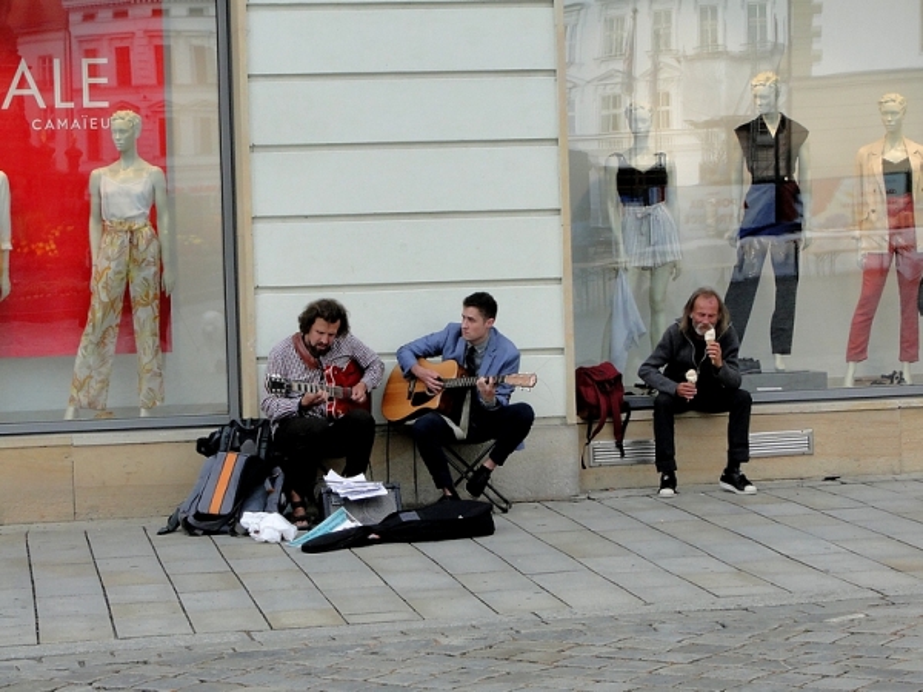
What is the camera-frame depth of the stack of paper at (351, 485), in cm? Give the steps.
Opposite edges: (325, 483), (387, 490)
Real size parallel to the image plane ≈ 33.9 cm
Size in pixels = sqrt((387 - 325)^2 + (490 - 483)^2) = 62 px
Focal length ≈ 1670 px
Distance = focal length * real size / size in pixels = 1670 * 33.9 / 62 = 913.1 cm
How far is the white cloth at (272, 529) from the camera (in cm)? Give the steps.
Opposite edges: (241, 526), (296, 528)
Real size parallel to the image plane ≈ 29.8 cm
Size in pixels = sqrt((296 - 241)^2 + (528 - 526)^2) = 55 px
Distance = focal length * real size / size in pixels = 1670 * 29.8 / 55 = 904.8 cm
